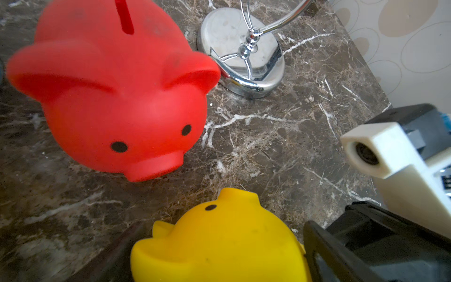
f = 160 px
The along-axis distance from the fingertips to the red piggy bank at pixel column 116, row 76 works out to 1.2 centimeters.
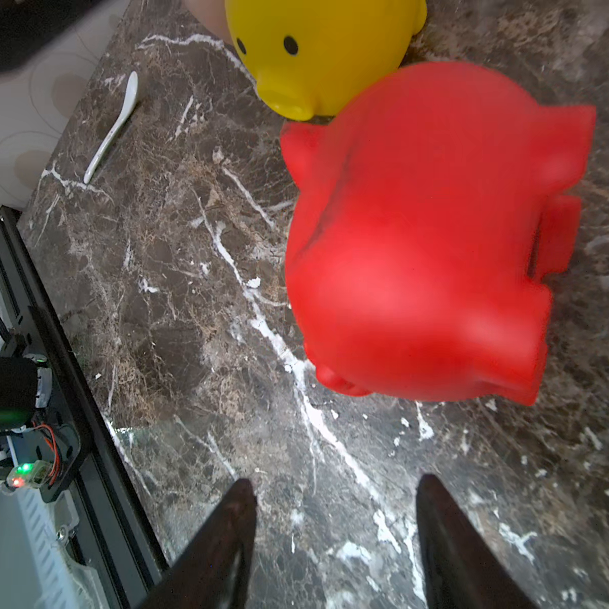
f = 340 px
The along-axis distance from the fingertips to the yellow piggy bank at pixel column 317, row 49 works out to 13.3 centimeters.
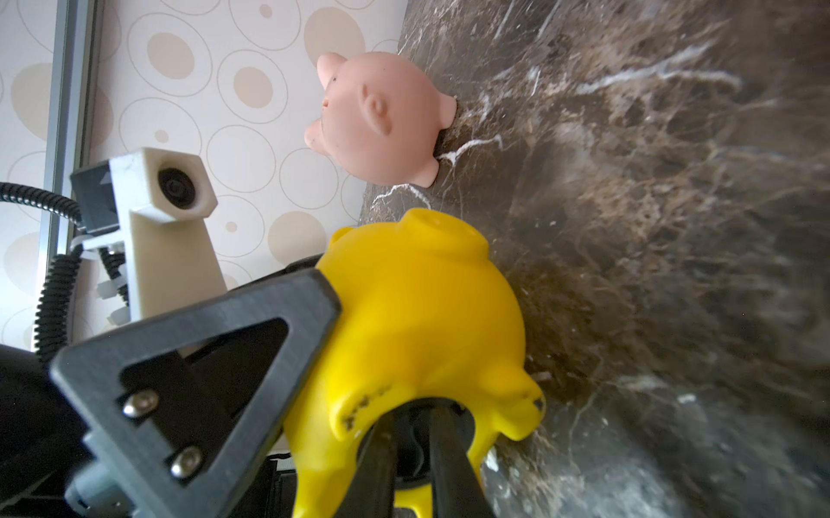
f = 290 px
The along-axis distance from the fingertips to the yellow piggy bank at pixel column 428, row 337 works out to 0.6 centimeters.
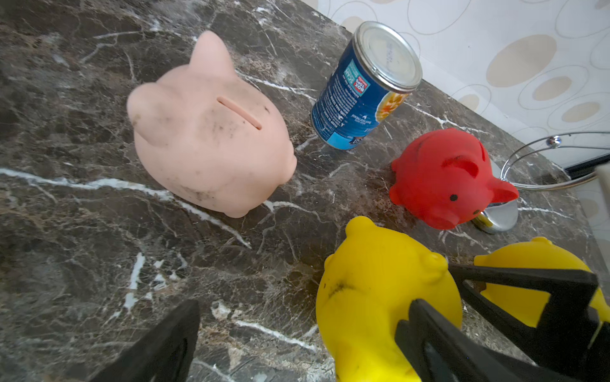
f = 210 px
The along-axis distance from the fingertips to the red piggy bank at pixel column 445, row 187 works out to 14.6 centimeters.
